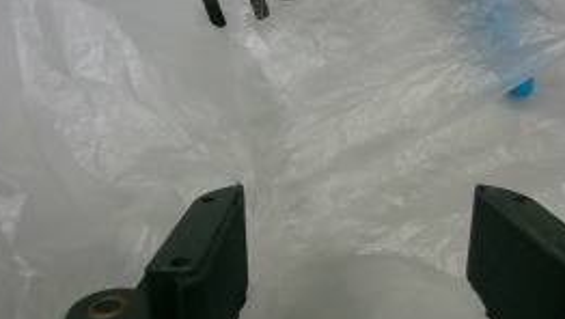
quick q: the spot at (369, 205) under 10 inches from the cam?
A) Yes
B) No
A) Yes
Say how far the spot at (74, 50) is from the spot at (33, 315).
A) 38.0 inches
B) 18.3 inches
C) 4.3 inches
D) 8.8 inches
C) 4.3 inches
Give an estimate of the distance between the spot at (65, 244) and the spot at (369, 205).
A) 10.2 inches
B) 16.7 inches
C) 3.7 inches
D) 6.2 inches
C) 3.7 inches
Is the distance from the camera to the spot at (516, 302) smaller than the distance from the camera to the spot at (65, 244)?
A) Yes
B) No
A) Yes
